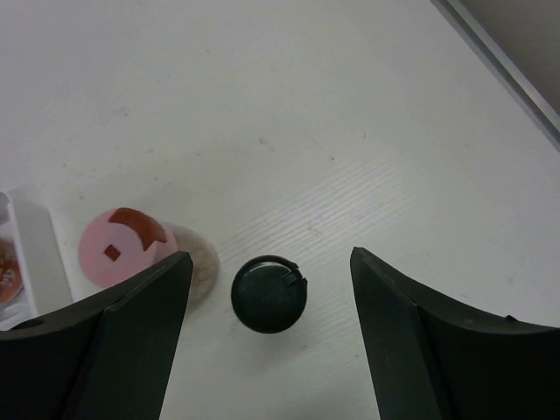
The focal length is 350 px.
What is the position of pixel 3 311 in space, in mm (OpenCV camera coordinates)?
(-234, 82, 286)

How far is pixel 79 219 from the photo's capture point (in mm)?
312

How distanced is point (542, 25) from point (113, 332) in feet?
1.40

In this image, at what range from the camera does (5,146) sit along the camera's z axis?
0.34m

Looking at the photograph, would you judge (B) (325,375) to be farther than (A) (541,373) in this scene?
Yes

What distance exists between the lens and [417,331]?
0.08 metres

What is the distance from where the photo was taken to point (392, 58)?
0.34 m

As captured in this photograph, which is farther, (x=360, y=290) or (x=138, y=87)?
(x=138, y=87)

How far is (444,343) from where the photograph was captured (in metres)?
0.07

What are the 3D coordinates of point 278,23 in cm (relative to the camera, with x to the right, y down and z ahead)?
(-0.3, -20.0, 36.0)

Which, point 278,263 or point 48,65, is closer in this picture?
point 278,263

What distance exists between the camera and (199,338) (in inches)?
10.90

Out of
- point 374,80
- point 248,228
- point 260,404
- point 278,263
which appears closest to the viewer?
point 278,263

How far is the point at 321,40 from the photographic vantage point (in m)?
0.35

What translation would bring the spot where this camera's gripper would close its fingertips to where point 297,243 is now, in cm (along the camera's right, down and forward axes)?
(1.8, 0.7, 14.3)

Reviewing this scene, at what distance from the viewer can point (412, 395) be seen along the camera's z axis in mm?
81

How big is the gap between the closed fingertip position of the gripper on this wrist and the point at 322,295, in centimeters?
14.4

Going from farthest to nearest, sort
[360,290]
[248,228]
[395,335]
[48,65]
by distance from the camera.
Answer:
1. [48,65]
2. [248,228]
3. [360,290]
4. [395,335]

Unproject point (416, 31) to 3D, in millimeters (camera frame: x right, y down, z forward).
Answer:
(138, -184, 346)

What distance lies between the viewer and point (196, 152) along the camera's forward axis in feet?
1.06

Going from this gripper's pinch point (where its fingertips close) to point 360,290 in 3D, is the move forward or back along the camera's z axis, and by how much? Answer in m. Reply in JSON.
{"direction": "back", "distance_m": 0.018}

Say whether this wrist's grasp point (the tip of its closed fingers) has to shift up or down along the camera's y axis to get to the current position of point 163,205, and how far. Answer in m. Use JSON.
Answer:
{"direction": "up", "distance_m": 0.026}

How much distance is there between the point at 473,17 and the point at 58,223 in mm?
461

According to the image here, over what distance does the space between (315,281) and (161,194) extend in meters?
0.16

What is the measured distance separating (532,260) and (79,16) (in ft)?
1.69

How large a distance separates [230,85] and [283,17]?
9.7 cm

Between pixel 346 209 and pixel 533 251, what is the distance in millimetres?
154
